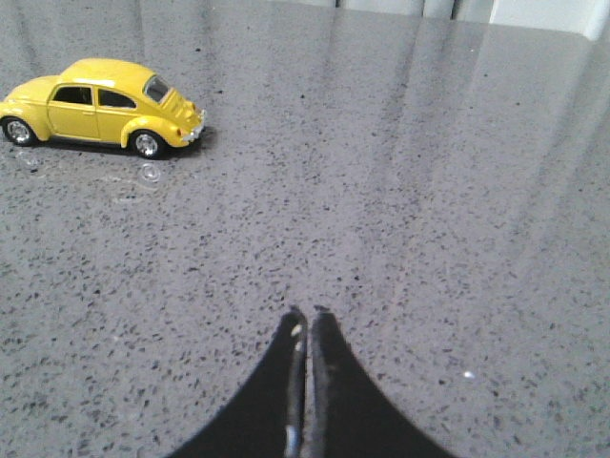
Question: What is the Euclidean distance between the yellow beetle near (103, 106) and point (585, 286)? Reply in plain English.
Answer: 25.2 centimeters

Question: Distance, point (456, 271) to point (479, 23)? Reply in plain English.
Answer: It's about 47.6 centimeters.

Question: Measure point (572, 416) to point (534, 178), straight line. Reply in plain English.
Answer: The distance is about 16.0 centimeters.

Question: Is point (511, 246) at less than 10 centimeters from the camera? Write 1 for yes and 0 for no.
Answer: 0

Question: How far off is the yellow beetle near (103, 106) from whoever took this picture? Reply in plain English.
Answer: 25.1 centimeters or so.

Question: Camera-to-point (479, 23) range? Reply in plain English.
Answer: Somewhere near 57.6 centimeters.

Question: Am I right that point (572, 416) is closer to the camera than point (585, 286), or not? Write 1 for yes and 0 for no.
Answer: 1

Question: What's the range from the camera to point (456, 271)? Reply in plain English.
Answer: Roughly 20.6 centimeters from the viewpoint.

